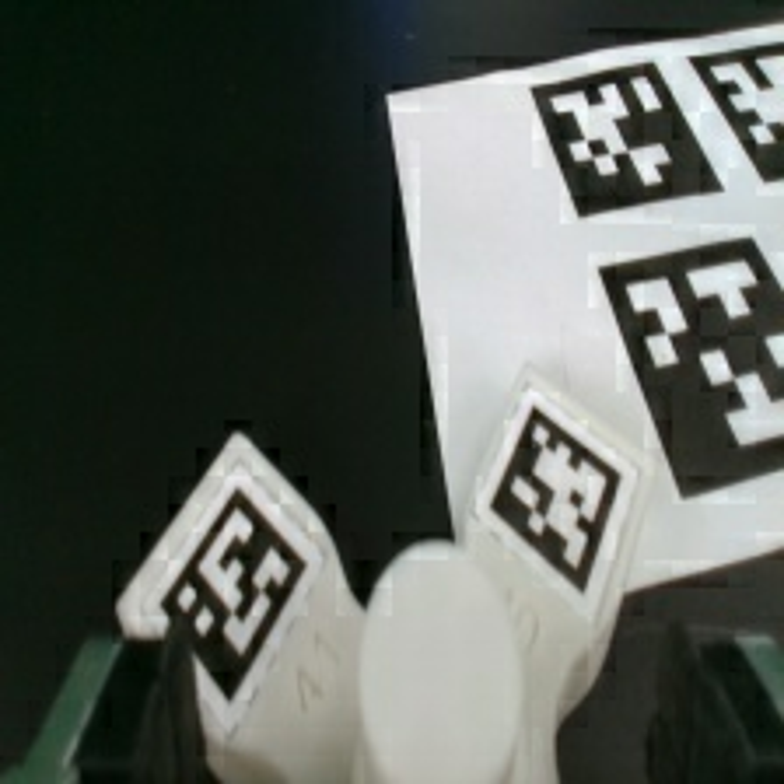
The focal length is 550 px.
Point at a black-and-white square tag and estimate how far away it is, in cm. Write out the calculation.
Position in the image: (617, 138)
Edges: (559, 154), (685, 125)
Size in pixels = sqrt((685 - 559)^2 + (154 - 125)^2) = 129 px
True size ≈ 4.4 cm
Distance = focal length * true size / size in pixels = 550 * 4.4 / 129 = 18.8 cm
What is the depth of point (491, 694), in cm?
6.8
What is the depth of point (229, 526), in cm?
11.2
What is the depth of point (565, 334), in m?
0.147
